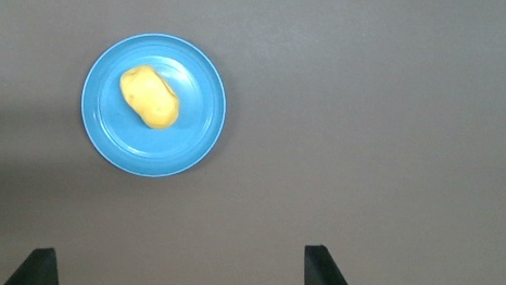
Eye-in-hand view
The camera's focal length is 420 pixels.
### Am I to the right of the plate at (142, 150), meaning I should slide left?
Yes

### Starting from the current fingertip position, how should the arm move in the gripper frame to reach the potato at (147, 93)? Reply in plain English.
The TCP reaches the potato at (147, 93) after a tool-frame translation of 0.065 meters to the left, 0.025 meters up and 0.385 meters forward.

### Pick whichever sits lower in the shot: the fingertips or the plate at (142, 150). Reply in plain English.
The fingertips are lower in the shot.

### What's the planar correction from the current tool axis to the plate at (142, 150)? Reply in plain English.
The in-plane displacement from the gripper axis to the plate at (142, 150) amounts to 0.078 meters to the left and 0.060 meters down.

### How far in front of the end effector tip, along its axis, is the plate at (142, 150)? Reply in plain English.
The along-axis distance from the fingertips to the plate at (142, 150) works out to 0.425 meters.

